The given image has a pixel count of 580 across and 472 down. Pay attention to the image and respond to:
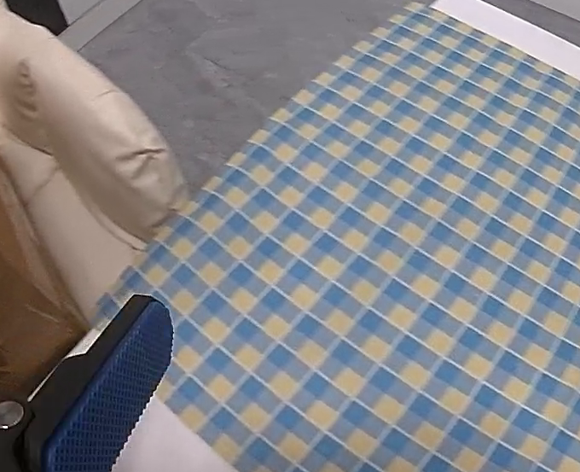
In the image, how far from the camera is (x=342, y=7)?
1237mm

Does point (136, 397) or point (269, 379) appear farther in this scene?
point (269, 379)

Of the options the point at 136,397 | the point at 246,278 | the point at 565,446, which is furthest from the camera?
the point at 246,278

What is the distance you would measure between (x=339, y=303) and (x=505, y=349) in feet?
0.378

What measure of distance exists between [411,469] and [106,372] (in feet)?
0.848

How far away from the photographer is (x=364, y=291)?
0.355m

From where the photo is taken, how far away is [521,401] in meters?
0.303

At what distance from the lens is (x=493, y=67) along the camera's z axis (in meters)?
0.442

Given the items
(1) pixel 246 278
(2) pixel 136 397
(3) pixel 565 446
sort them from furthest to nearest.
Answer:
(1) pixel 246 278
(3) pixel 565 446
(2) pixel 136 397

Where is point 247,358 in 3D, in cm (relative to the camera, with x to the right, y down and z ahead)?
(-2.9, 8.1, 34.1)

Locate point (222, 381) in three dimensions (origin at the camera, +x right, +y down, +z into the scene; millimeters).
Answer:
(-46, 96, 335)

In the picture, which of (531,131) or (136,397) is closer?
(136,397)

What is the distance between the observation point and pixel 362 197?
39.0 centimetres

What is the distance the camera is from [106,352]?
9.4cm

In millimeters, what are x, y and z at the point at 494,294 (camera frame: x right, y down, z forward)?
(138, 43, 341)

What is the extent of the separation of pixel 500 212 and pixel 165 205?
0.255 metres

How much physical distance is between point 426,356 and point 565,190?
176mm

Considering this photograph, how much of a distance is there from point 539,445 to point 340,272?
17.9cm

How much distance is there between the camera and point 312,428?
315 mm

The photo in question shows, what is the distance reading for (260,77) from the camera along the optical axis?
1146 mm

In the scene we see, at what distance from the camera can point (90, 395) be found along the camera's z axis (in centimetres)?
8.4

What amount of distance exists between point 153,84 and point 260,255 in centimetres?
92.6

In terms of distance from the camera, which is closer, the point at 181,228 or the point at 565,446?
the point at 565,446
